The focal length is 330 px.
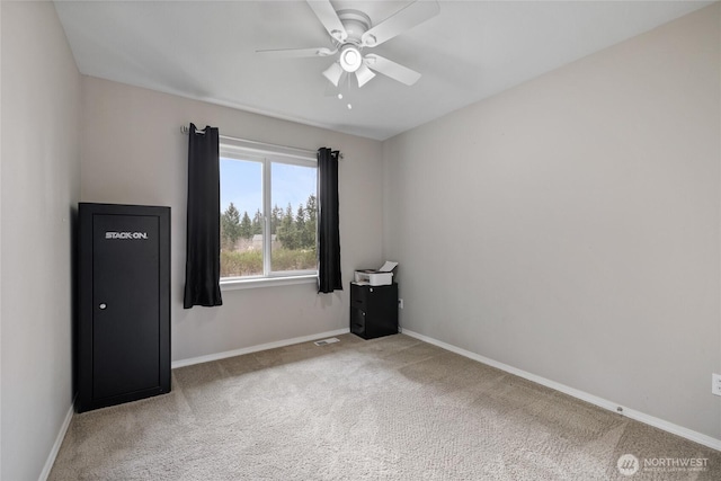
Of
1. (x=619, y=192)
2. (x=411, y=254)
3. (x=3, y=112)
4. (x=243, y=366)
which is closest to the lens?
(x=3, y=112)

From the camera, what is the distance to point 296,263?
3.84 meters

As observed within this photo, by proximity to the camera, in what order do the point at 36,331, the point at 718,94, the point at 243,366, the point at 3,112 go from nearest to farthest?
1. the point at 3,112
2. the point at 36,331
3. the point at 718,94
4. the point at 243,366

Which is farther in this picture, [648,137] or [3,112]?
[648,137]

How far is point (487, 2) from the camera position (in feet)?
6.19

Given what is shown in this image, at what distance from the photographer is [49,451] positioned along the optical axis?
1.72m

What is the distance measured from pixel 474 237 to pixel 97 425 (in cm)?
328

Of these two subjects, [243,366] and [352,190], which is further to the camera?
[352,190]

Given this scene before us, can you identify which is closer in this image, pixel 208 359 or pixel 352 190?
pixel 208 359

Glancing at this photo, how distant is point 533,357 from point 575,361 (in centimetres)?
34

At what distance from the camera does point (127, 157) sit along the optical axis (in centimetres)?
282

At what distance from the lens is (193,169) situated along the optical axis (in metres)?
3.02

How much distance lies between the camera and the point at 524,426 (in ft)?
6.89

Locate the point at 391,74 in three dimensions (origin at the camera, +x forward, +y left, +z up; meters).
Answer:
(2.28, -0.21, 1.15)

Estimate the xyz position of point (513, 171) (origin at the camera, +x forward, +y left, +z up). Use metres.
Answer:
(2.92, -1.36, 0.61)

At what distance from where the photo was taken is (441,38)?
2217 mm

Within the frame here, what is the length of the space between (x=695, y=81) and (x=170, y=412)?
12.9 feet

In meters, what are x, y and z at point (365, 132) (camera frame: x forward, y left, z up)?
(4.11, -0.06, 1.35)

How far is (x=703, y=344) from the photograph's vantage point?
1936 mm

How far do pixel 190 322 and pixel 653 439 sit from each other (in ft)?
11.7

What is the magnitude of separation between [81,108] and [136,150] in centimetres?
46

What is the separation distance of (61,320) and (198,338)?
1257 millimetres

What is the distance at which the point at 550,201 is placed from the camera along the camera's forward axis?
2652 mm
